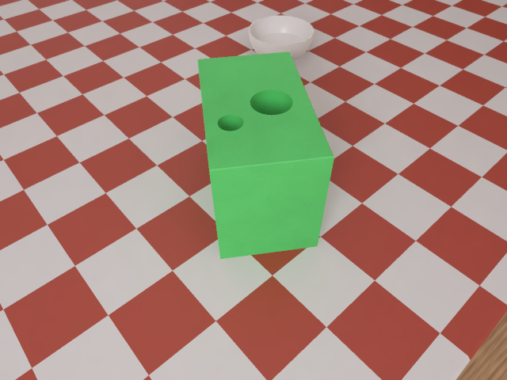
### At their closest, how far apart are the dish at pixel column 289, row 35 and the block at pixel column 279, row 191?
about 0.11 meters

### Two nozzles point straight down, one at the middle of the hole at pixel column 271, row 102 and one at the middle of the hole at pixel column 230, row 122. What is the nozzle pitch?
about 0.03 meters

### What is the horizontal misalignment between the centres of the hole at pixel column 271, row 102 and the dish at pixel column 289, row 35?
about 0.20 meters

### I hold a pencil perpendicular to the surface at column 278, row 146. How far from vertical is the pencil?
about 0 deg

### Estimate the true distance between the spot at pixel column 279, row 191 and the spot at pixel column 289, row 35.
about 0.28 meters

